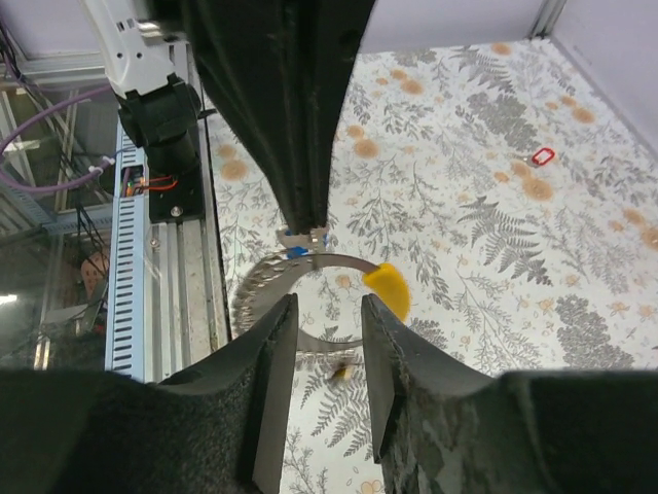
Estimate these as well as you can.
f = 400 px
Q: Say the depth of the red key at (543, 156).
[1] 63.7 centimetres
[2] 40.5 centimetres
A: [1] 63.7 centimetres
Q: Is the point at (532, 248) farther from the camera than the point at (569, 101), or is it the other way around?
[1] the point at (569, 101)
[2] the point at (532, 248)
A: [1] the point at (569, 101)
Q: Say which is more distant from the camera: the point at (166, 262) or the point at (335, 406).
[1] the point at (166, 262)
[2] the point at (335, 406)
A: [1] the point at (166, 262)
